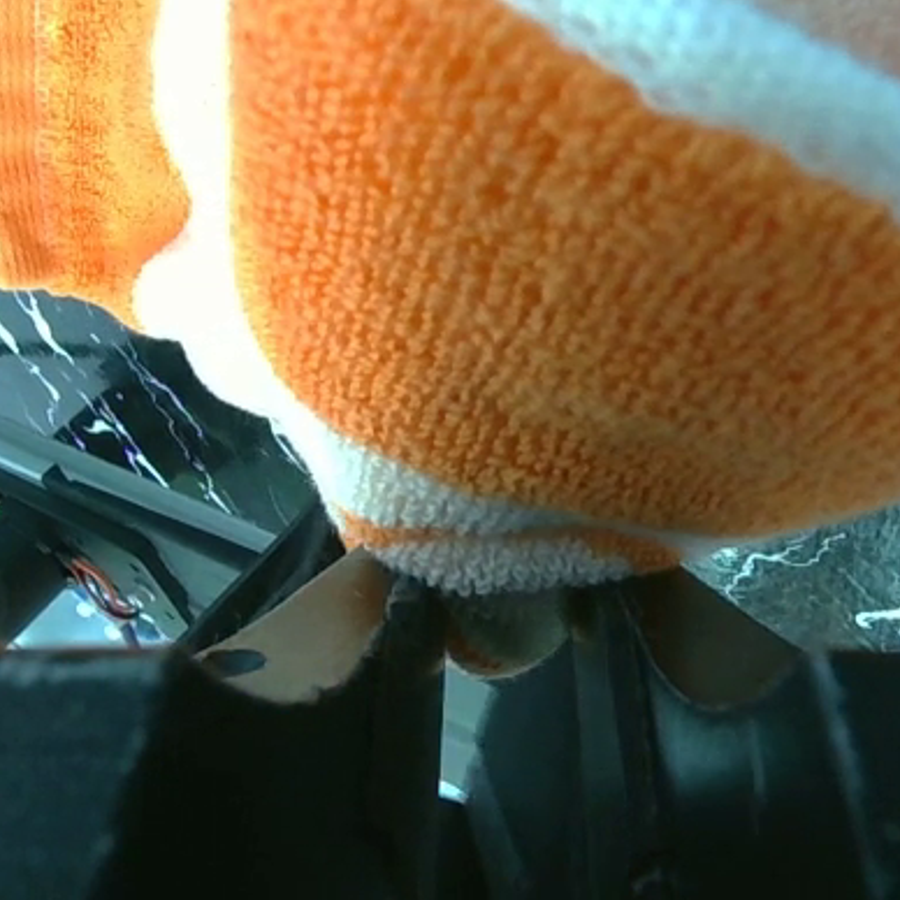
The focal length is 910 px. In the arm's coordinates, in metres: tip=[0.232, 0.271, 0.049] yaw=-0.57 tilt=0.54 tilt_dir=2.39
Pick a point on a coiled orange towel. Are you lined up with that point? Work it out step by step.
Coiled orange towel: pixel (648, 186)
Where the gripper would land: (622, 340)
Gap right in the picture ≈ 0.030 m
Gap up in the picture ≈ 0.083 m
Picture right, in the arm's axes = (cos(yaw), sin(yaw)) = (cos(-0.57), sin(-0.57)) = (0.842, -0.540)
Picture up, in the arm's axes = (-sin(yaw), cos(yaw)) = (0.540, 0.842)
Move = gap right × picture right + gap up × picture up = 0.030 × (0.842, -0.540) + 0.083 × (0.540, 0.842) = (0.070, 0.054) m
New position = tip + move = (0.232, 0.271) + (0.070, 0.054) = (0.302, 0.325) m
Distance to move = √(0.070² + 0.054²) = 0.088 m
Lined up (within 0.02 m)? 0.088 ≥ 0.02, so no
